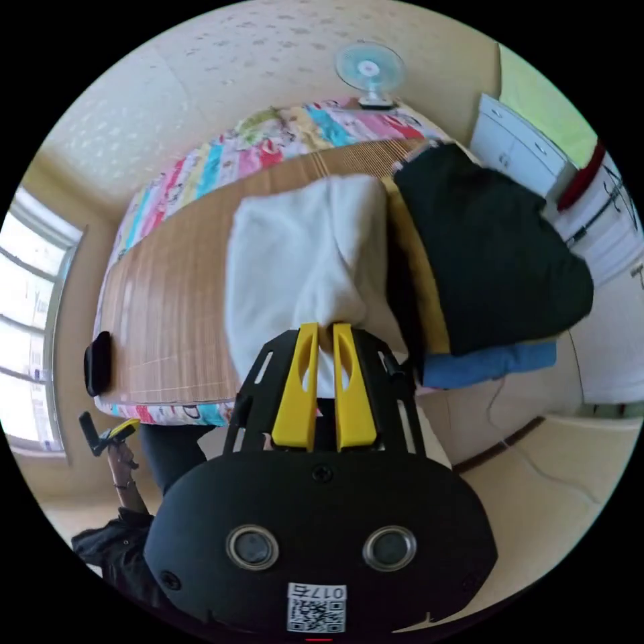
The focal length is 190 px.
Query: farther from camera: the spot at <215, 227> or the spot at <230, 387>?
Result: The spot at <215, 227>.
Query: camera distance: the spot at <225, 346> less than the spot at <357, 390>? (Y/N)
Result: N.
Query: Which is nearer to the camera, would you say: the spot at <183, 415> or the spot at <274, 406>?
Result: The spot at <274, 406>.
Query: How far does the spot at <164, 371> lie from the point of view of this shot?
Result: 437 millimetres.
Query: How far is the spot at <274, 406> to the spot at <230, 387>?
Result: 399 millimetres.
